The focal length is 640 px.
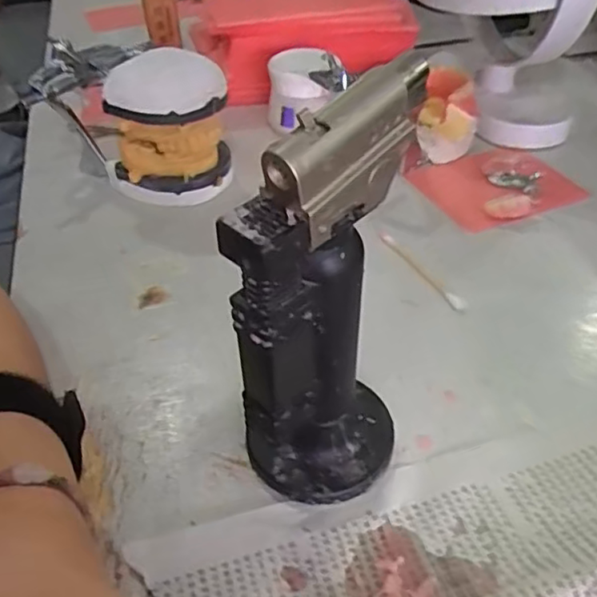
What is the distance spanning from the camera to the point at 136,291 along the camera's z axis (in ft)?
1.124

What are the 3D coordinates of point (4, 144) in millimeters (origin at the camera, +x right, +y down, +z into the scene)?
(-458, -240, 994)

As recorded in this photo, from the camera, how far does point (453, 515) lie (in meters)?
0.242

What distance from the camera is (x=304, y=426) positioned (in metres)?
0.235

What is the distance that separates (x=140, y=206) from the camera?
402 millimetres

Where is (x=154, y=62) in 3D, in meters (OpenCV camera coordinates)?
(-0.089, -0.146, 0.392)

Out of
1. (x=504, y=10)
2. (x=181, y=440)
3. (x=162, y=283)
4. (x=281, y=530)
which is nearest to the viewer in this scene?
(x=281, y=530)

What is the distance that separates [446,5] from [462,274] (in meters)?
0.191

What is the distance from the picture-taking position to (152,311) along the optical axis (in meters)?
0.331

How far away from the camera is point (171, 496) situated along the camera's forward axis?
252 mm

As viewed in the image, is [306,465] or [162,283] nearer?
[306,465]

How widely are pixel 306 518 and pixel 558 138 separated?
13.40 inches

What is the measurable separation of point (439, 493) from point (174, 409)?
11.8 cm

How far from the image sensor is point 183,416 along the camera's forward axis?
0.279 metres

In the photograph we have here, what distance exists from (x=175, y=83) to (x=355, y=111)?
0.799ft

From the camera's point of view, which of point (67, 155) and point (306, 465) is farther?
point (67, 155)

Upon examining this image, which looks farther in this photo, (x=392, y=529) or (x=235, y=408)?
(x=235, y=408)

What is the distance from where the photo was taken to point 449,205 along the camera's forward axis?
0.408 m

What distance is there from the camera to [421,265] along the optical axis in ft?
1.154

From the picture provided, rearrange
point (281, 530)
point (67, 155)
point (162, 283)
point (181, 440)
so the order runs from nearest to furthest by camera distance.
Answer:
point (281, 530) → point (181, 440) → point (162, 283) → point (67, 155)

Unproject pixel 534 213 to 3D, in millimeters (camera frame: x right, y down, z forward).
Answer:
(143, -52, 386)

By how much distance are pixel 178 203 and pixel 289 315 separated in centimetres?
22.8

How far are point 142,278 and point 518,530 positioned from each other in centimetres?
22.5
